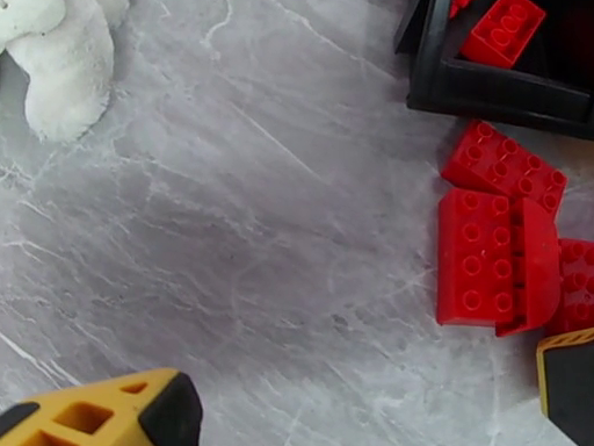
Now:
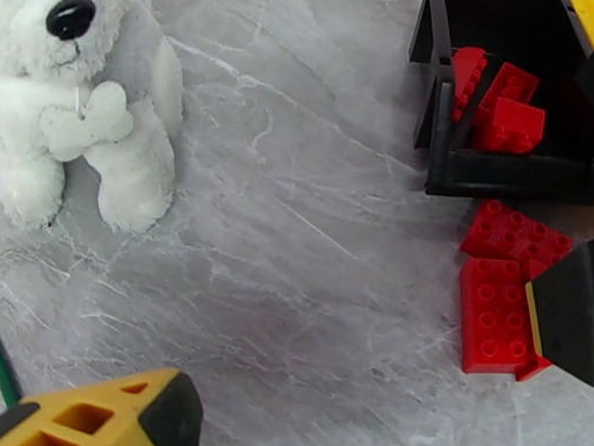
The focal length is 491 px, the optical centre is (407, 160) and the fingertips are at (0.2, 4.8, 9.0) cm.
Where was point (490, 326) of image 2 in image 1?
[474, 274]
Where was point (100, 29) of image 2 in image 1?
out of view
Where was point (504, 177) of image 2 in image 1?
[498, 97]
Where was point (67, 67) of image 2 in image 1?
out of view
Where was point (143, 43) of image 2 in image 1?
out of view
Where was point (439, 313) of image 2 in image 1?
[413, 250]
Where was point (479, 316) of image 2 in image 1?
[462, 261]
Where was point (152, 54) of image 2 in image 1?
out of view
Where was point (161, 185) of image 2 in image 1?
[96, 84]
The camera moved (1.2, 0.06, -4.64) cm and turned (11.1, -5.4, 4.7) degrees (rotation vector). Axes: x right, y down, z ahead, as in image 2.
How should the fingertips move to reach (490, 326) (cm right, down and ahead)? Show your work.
Match in image 1: (474, 274)
Lens distortion: small
Without the rotation = (474, 274) rotated by (-11.1, 5.4, -4.7) degrees = (542, 375)
Disparity in x = 542 - 490 = 52 px
Pixels from centre = 542 - 407 = 135 px
Depth = (focal length * move right - pixels from centre * move ahead) / disparity = (491 * 1.2 - 135 * (-4.64)) / 52 = (589.2 - (-626.4)) / 52 = 1215.6 / 52 = 23.4 cm
Right of the camera: about 4.2 cm
Down from the camera: about 8.4 cm
From the fingertips = (right, down, depth) - fingertips = (4.2, 8.4, 23.4) - (0.2, 4.8, 9.0) = (4.0, 3.6, 14.4) cm
Between the fingers? no
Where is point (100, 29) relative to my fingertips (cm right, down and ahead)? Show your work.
Match in image 1: out of view, so can't triangulate
Depth by eye: about 16.2 cm
Right of the camera: about -12.4 cm
Down from the camera: about -5.3 cm
From the fingertips = (right, down, depth) - fingertips = (-12.4, -5.3, 16.2) - (0.2, 4.8, 9.0) = (-12.6, -10.1, 7.2) cm
Between the fingers? no
